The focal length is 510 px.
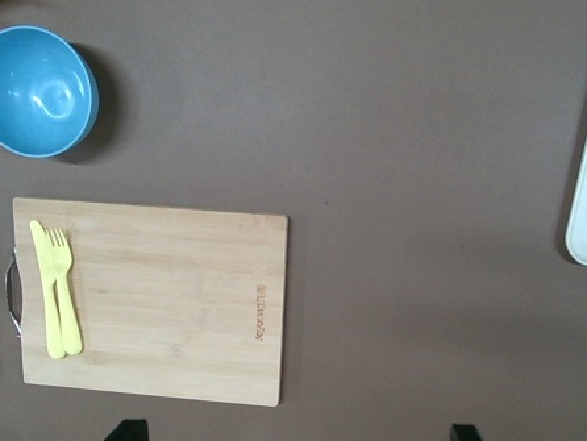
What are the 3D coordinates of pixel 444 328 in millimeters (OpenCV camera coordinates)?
(183, 131, 598)

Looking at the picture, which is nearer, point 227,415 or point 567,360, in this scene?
point 567,360

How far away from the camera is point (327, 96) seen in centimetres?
58.7

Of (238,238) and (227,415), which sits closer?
(238,238)

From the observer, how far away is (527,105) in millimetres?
561

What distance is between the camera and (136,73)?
2.005 feet

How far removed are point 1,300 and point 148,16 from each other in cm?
39.4

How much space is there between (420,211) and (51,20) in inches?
18.65

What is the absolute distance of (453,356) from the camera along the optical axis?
600 millimetres

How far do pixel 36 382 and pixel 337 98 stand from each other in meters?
0.518

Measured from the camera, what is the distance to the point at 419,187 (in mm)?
585

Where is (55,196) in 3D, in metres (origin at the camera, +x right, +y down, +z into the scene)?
(-0.285, -0.027, 0.639)

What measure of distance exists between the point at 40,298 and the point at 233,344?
0.246m

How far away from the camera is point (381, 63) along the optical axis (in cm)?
57.6

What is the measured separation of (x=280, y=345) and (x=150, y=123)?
0.997ft

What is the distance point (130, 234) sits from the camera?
2.036ft

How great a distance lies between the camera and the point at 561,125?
559 mm

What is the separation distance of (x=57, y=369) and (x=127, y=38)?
41.2 centimetres

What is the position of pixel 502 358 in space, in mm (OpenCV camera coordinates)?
(254, 168, 593)

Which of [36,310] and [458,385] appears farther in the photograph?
[36,310]

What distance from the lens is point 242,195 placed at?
611mm
